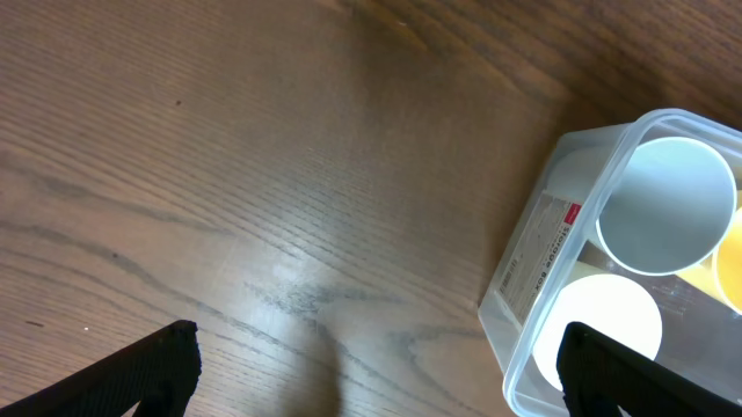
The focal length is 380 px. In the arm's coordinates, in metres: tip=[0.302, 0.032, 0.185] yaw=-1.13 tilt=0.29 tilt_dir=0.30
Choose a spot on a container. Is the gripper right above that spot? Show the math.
Container: at (550, 243)
Where the gripper would land: (362, 209)
Offset right in the picture ~ 0.117 m
Offset up in the picture ~ -0.011 m
Picture right, in the arm's axes = (cos(yaw), sin(yaw)) = (cos(-1.13), sin(-1.13)) = (0.427, -0.904)
Picture up, in the arm's axes = (-sin(yaw), cos(yaw)) = (0.904, 0.427)
Move = offset right * picture right + offset up * picture up = 0.117 * (0.427, -0.904) + (-0.011) * (0.904, 0.427) = (0.040, -0.110) m
Goal = tip + move = (0.302, 0.032) + (0.040, -0.110) = (0.342, -0.078) m
Length of the move = sqrt(0.040**2 + (-0.110)**2) = 0.117 m
Lined up (within 0.02 m)? 0.117 >= 0.02, so no
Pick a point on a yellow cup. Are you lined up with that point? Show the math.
Yellow cup: at (714, 276)
Where the gripper would land: (362, 209)
Offset right in the picture ~ 0.200 m
Offset up in the picture ~ -0.024 m
Picture right, in the arm's axes = (cos(yaw), sin(yaw)) = (cos(-1.13), sin(-1.13)) = (0.427, -0.904)
Picture up, in the arm's axes = (-sin(yaw), cos(yaw)) = (0.904, 0.427)
Move = offset right * picture right + offset up * picture up = 0.200 * (0.427, -0.904) + (-0.024) * (0.904, 0.427) = (0.064, -0.191) m
Goal = tip + move = (0.302, 0.032) + (0.064, -0.191) = (0.366, -0.159) m
Length of the move = sqrt(0.064**2 + (-0.191)**2) = 0.201 m
Lined up (within 0.02 m)? 0.201 >= 0.02, so no
